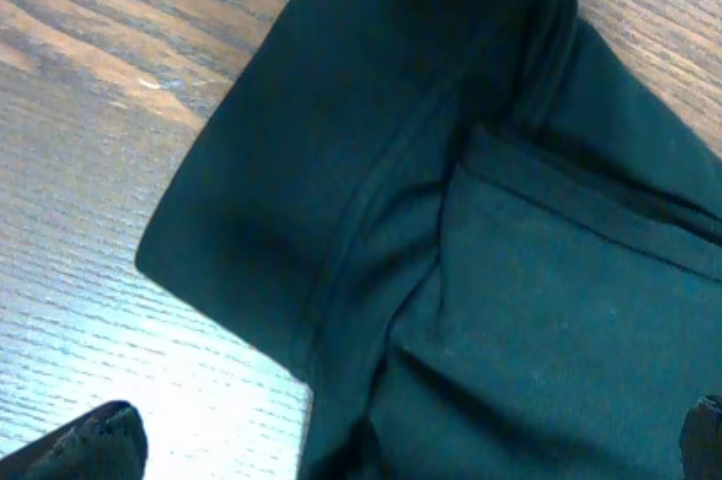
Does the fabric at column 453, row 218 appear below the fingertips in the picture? no
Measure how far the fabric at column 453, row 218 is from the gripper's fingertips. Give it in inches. 5.3 inches
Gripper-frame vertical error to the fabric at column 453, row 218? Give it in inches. down: 1.0 inches
